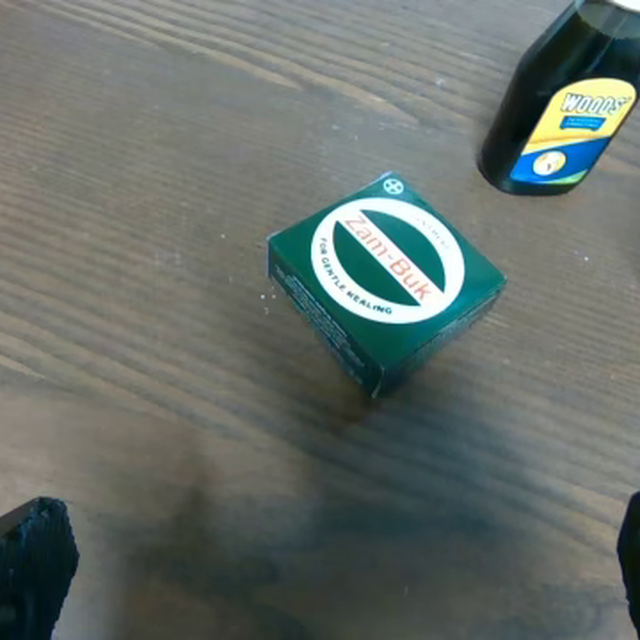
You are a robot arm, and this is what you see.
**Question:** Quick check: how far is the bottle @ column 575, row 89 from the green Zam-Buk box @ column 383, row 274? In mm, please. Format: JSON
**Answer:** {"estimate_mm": 106}

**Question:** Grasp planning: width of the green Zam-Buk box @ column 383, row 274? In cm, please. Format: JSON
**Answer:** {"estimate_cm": 6.4}

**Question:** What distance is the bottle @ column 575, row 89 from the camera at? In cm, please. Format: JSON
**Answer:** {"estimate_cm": 22.1}

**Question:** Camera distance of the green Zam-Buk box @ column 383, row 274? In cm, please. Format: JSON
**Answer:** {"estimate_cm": 20.6}

